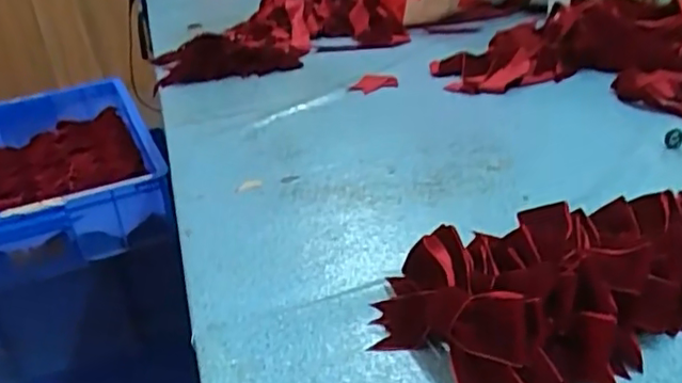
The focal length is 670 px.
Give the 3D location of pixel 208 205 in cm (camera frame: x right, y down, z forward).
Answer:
(-14.1, 1.5, 71.7)

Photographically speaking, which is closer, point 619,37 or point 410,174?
point 410,174

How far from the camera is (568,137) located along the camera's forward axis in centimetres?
76.6

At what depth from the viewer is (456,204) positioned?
64.9 centimetres

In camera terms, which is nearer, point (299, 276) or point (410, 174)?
point (299, 276)

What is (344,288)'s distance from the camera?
20.88 inches

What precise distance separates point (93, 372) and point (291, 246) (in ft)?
2.582

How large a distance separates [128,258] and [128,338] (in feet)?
0.625

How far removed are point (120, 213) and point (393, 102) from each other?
1.444ft

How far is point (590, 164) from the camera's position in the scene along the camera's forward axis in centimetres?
70.1

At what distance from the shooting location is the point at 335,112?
925 mm

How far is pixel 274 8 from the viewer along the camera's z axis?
1442 mm

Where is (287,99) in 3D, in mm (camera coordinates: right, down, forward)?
(-79, -136, 992)

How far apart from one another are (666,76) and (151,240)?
2.546 ft

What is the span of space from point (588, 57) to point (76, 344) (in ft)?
3.201

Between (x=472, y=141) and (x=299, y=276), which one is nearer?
(x=299, y=276)

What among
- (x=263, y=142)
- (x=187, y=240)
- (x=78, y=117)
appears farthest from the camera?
(x=78, y=117)

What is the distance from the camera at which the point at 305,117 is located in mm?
921

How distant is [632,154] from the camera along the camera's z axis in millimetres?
704

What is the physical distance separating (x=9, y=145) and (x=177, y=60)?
1.393 feet

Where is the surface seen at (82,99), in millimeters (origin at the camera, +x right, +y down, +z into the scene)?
(-561, -199, 1461)

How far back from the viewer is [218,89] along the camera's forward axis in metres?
1.081

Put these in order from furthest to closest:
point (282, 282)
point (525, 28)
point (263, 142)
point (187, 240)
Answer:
point (525, 28) → point (263, 142) → point (187, 240) → point (282, 282)
